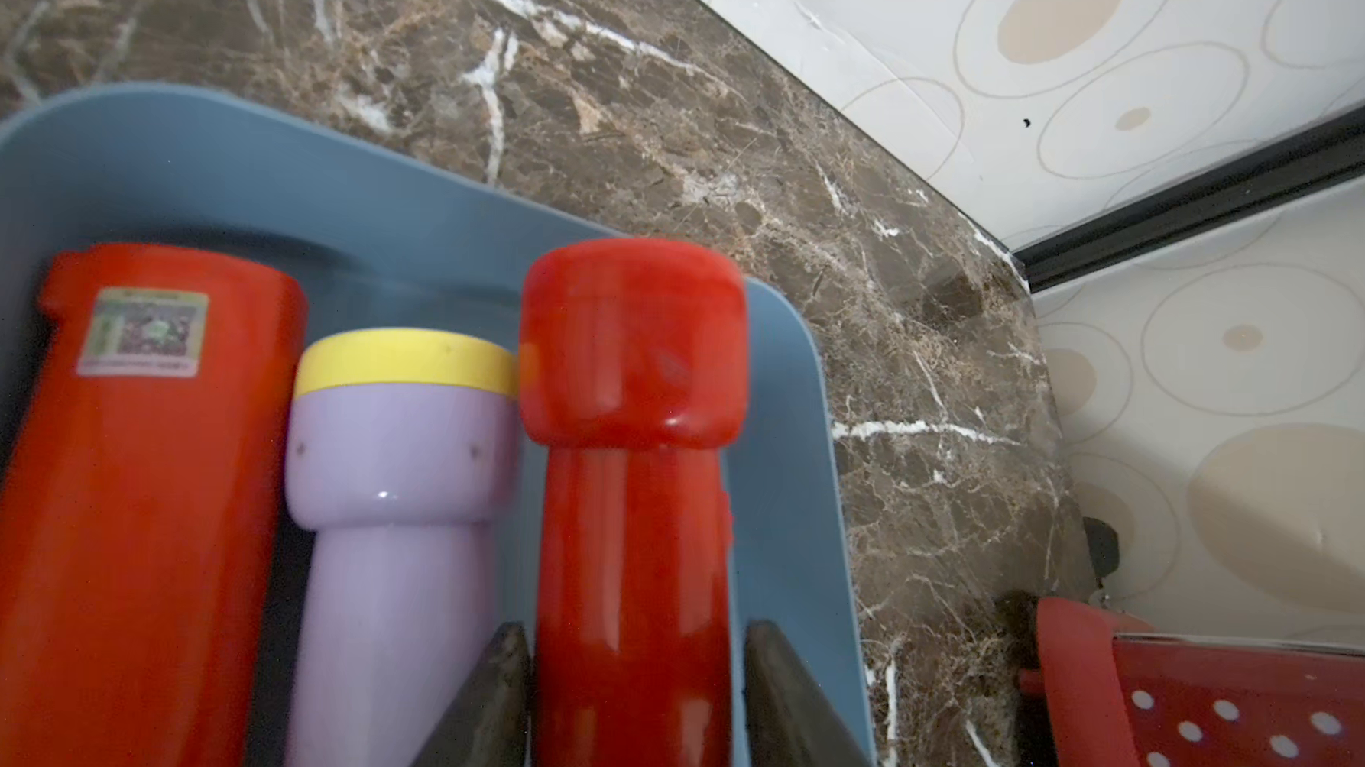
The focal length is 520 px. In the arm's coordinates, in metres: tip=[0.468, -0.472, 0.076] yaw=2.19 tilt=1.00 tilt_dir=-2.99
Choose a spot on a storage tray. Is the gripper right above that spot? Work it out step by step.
Storage tray: at (145, 143)
Going straight down, the gripper lands at: (634, 652)
Offset right in the image: about -0.092 m
Offset up in the image: about 0.079 m
Image right, in the arm's axes = (cos(yaw), sin(yaw)) = (cos(2.19), sin(2.19)) = (-0.580, 0.814)
Image up, in the arm's axes = (-sin(yaw), cos(yaw)) = (-0.814, -0.580)
Move = offset right * image right + offset up * image up = -0.092 * (-0.580, 0.814) + 0.079 * (-0.814, -0.580) = (-0.011, -0.121) m
Target = tip + move = (0.468, -0.472) + (-0.011, -0.121) = (0.457, -0.593) m
Distance to move = sqrt((-0.011)^2 + (-0.121)^2) = 0.121 m
Lined up (within 0.02 m)? 0.121 >= 0.02, so no
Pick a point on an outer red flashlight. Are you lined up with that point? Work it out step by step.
Outer red flashlight: at (634, 396)
Going straight down, the gripper lands at: (634, 652)
Offset right in the image: about -0.017 m
Offset up in the image: about 0.036 m
Image right, in the arm's axes = (cos(yaw), sin(yaw)) = (cos(2.19), sin(2.19)) = (-0.580, 0.814)
Image up, in the arm's axes = (-sin(yaw), cos(yaw)) = (-0.814, -0.580)
Move = offset right * image right + offset up * image up = -0.017 * (-0.580, 0.814) + 0.036 * (-0.814, -0.580) = (-0.019, -0.035) m
Target = tip + move = (0.468, -0.472) + (-0.019, -0.035) = (0.449, -0.507) m
Distance to move = sqrt((-0.019)^2 + (-0.035)^2) = 0.040 m
Lined up (within 0.02 m)? 0.040 >= 0.02, so no
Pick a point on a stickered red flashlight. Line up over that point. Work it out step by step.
Stickered red flashlight: at (121, 501)
Going straight down, the gripper lands at: (634, 652)
Offset right in the image: about -0.080 m
Offset up in the image: about 0.021 m
Image right, in the arm's axes = (cos(yaw), sin(yaw)) = (cos(2.19), sin(2.19)) = (-0.580, 0.814)
Image up, in the arm's axes = (-sin(yaw), cos(yaw)) = (-0.814, -0.580)
Move = offset right * image right + offset up * image up = -0.080 * (-0.580, 0.814) + 0.021 * (-0.814, -0.580) = (0.029, -0.077) m
Target = tip + move = (0.468, -0.472) + (0.029, -0.077) = (0.497, -0.549) m
Distance to move = sqrt(0.029^2 + (-0.077)^2) = 0.082 m
Lined up to begin with (within 0.02 m)? 0.082 >= 0.02, so no
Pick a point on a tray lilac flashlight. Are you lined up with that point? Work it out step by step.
Tray lilac flashlight: at (392, 508)
Going straight down, the gripper lands at: (634, 652)
Offset right in the image: about -0.043 m
Offset up in the image: about 0.022 m
Image right, in the arm's axes = (cos(yaw), sin(yaw)) = (cos(2.19), sin(2.19)) = (-0.580, 0.814)
Image up, in the arm's axes = (-sin(yaw), cos(yaw)) = (-0.814, -0.580)
Move = offset right * image right + offset up * image up = -0.043 * (-0.580, 0.814) + 0.022 * (-0.814, -0.580) = (0.007, -0.048) m
Target = tip + move = (0.468, -0.472) + (0.007, -0.048) = (0.475, -0.520) m
Distance to move = sqrt(0.007^2 + (-0.048)^2) = 0.049 m
Lined up (within 0.02 m)? 0.049 >= 0.02, so no
